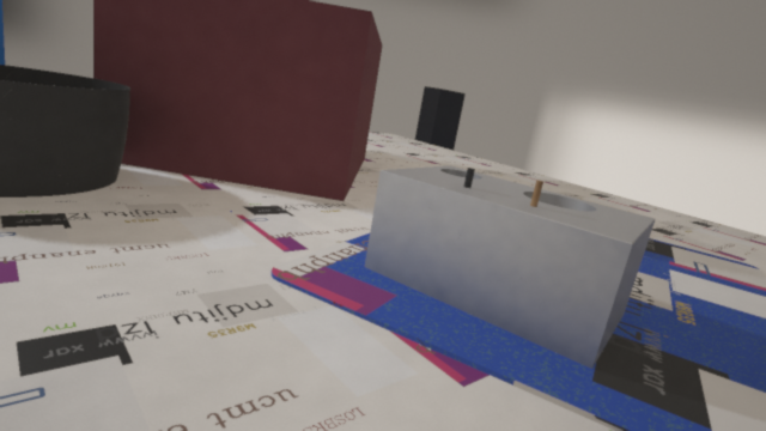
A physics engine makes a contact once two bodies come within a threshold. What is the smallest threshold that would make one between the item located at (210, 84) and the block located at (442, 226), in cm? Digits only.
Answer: 14.1
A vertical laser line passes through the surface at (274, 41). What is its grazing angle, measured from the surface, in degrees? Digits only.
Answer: 0
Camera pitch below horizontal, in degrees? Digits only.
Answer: 15
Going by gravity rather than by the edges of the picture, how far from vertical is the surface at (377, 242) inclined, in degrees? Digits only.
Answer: 0
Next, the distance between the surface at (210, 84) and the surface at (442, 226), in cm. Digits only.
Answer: 32.5
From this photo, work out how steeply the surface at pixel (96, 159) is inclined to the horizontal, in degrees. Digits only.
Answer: 82
